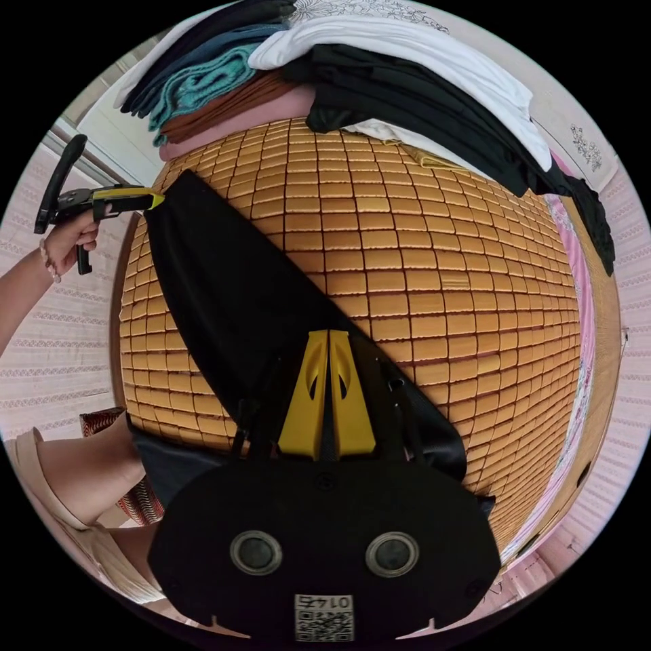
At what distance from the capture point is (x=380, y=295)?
17.0 centimetres

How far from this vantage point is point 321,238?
17.4 cm

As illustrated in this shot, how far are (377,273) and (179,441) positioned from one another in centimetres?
30.4

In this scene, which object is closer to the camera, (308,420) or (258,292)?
(308,420)

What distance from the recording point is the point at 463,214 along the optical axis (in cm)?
17.1

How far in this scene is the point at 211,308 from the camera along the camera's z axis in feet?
0.565

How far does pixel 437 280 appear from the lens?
16.9 centimetres

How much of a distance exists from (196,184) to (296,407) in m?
0.313

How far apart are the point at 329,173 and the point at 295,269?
13.3cm

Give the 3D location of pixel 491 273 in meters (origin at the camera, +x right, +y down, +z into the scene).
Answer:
(0.194, -0.069, 0.167)

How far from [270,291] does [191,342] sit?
10.5 centimetres

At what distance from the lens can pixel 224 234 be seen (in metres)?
0.176

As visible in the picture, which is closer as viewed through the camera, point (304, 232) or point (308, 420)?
point (308, 420)

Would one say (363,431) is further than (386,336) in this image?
No

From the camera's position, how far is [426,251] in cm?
17.0

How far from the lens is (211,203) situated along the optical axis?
0.179m

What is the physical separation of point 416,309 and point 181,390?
10.52 inches

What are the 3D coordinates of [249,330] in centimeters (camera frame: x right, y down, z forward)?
(-7.3, -0.2, 17.0)

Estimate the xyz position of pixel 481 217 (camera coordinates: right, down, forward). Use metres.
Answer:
(0.200, -0.149, 0.170)

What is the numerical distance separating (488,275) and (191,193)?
1.298 feet

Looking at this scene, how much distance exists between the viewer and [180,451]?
163 mm
